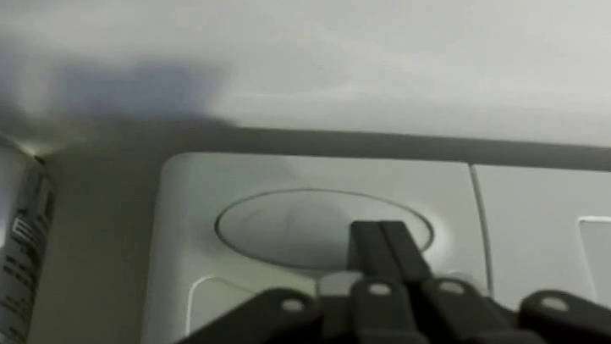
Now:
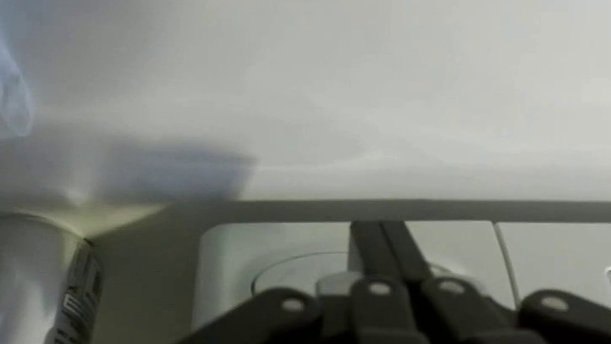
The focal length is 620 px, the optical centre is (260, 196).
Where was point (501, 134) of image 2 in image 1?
[489, 72]
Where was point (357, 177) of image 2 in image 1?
[333, 108]
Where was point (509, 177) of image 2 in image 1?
[491, 117]
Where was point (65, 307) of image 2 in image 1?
[14, 232]
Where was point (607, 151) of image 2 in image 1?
[594, 96]
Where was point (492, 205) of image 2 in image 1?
[471, 144]
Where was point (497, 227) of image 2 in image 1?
[473, 170]
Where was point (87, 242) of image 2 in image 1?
[38, 161]
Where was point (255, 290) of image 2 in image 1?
[219, 227]
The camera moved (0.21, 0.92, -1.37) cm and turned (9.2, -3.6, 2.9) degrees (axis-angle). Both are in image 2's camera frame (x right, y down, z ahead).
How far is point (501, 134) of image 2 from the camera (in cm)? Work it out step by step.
Match in image 1: (489, 72)
Lens distortion: small
Without the rotation = (489, 72) rotated by (-9.2, 3.6, -2.9) degrees = (525, 159)
Disparity in y = 159 − 134 = 25 px
Pixels from centre = 159 − 196 = -37 px
Depth = (focal length × move down − pixels from centre × move ahead) ÷ disparity = (620 × 0.92 − (-37) × (-1.37)) ÷ 25 = (570.4 − 50.69) ÷ 25 = 519.71 ÷ 25 = 20.8 cm
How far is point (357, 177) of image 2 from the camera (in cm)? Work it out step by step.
Match in image 1: (333, 108)
Lens distortion: small
Without the rotation = (333, 108) rotated by (-9.2, 3.6, -2.9) degrees = (370, 203)
Disparity in y = 203 − 177 = 26 px
Pixels from centre = 203 − 196 = 7 px
Depth = (focal length × move down − pixels from centre × move ahead) ÷ disparity = (620 × 0.92 − 7 × (-1.37)) ÷ 26 = (570.4 − (-9.59)) ÷ 26 = 579.99 ÷ 26 = 22.3 cm
